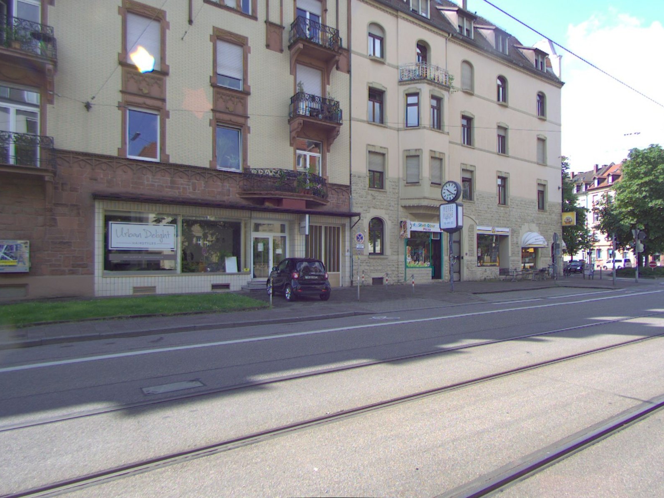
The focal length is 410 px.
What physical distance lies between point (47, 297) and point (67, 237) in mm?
2110

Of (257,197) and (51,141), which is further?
(257,197)

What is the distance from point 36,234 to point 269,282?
8128mm

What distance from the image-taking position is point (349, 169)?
21443 millimetres

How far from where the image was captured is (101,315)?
397 inches

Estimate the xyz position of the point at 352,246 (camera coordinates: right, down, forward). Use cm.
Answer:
(106, -12, 2147)

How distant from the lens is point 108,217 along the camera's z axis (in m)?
18.2

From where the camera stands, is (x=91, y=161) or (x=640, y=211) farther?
(x=640, y=211)

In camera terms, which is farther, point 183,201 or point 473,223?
point 473,223

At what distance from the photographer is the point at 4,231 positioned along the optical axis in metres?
13.7

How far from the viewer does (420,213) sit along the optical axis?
23976mm

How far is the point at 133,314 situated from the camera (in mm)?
10517

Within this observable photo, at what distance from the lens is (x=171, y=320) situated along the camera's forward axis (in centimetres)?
1011

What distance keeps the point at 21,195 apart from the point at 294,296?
386 inches

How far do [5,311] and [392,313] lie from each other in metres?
9.85

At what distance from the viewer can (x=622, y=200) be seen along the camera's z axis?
43.8m

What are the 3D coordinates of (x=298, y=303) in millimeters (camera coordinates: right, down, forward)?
(-1075, 1685, 13289)

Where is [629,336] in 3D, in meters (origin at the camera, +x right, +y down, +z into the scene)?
(5.72, 1.62, 7.77)

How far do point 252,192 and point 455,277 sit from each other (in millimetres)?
14313

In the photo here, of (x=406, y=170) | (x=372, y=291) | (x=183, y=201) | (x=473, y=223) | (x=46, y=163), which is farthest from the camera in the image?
(x=473, y=223)

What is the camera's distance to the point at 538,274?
1121 inches

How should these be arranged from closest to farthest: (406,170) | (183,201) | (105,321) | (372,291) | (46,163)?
(105,321), (46,163), (183,201), (372,291), (406,170)

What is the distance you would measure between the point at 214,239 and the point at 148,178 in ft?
23.9
